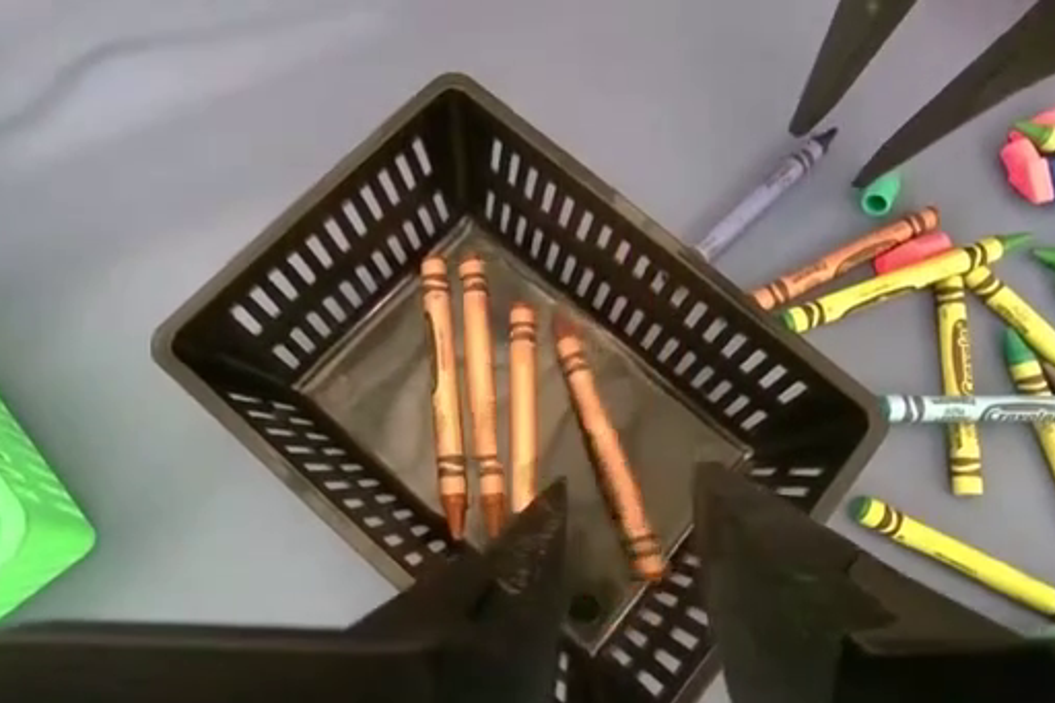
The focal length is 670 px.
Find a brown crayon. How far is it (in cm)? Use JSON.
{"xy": [594, 419], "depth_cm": 21.3}
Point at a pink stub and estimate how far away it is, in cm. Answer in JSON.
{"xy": [932, 244], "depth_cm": 23.4}
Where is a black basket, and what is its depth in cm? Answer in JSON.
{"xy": [246, 341], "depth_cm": 18.5}
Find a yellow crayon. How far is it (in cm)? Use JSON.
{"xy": [1047, 341], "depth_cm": 23.1}
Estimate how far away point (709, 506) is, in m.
0.089
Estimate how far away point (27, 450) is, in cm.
19.3
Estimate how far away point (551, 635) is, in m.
0.083
